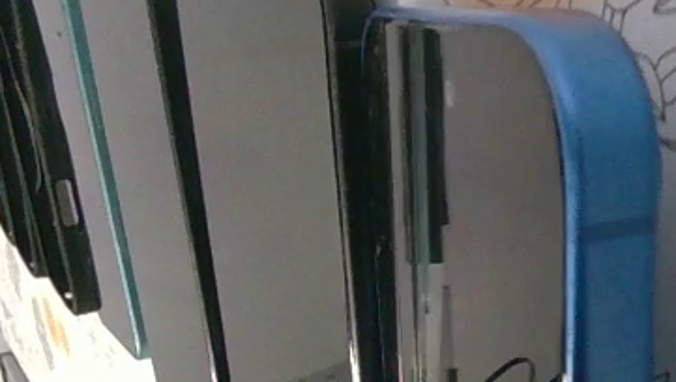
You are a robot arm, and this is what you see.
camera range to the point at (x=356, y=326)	5.3in
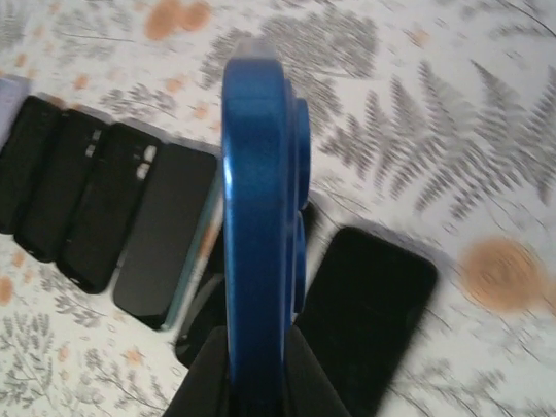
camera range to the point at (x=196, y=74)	15.2in
